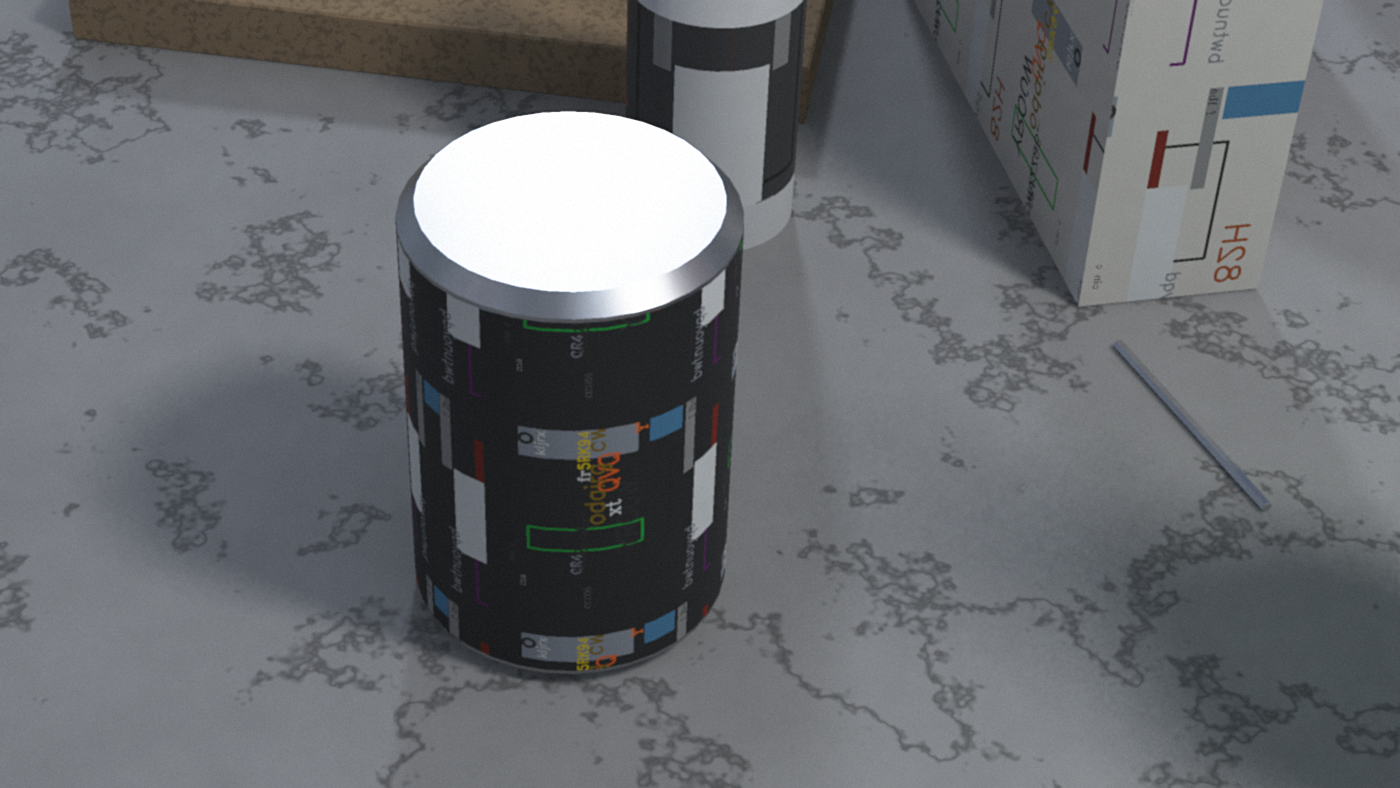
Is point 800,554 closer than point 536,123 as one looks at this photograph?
No

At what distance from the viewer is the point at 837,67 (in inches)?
29.94

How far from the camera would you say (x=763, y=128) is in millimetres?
659

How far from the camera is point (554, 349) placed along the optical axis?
1.598 ft

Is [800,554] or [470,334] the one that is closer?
[470,334]

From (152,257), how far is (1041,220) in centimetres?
25.2

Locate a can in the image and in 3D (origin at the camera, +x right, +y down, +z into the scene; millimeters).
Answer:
(569,387), at (-27, -1, 493)

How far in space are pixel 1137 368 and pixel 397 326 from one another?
7.86 inches

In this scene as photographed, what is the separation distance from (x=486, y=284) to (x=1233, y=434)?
0.766 ft

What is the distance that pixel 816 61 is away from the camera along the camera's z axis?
748mm

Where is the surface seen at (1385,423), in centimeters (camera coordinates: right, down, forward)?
(18.1, 0.8, 63.3)

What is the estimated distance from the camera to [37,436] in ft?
2.002

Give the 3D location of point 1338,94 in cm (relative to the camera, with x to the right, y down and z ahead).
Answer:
(20.2, -9.5, 75.8)

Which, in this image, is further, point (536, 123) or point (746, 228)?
point (746, 228)

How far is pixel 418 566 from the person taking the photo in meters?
0.560

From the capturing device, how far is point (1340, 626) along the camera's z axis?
57.3 centimetres

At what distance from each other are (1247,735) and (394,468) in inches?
8.59

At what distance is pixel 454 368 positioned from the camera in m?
0.500
